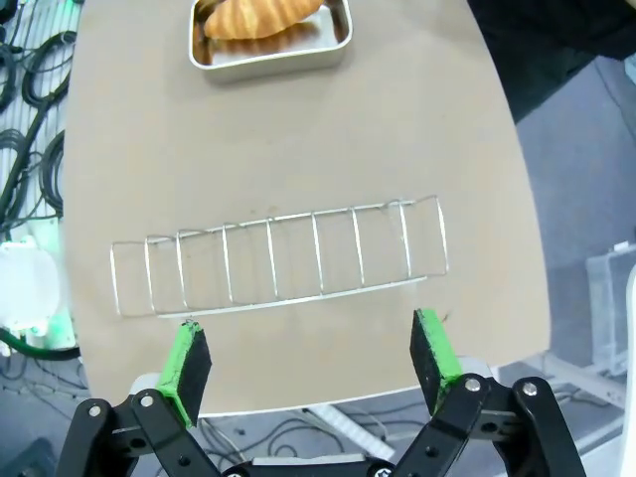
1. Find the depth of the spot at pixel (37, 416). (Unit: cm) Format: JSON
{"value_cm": 123.2}
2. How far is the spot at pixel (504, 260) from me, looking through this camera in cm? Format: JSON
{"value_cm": 39.0}
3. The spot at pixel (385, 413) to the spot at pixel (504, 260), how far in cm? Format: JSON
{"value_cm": 104.5}
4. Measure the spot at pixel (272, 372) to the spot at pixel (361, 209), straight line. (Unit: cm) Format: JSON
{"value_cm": 20.4}
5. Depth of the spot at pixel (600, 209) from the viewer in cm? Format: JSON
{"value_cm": 129.0}
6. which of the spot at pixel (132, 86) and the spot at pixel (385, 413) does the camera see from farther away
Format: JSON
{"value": "spot at pixel (385, 413)"}
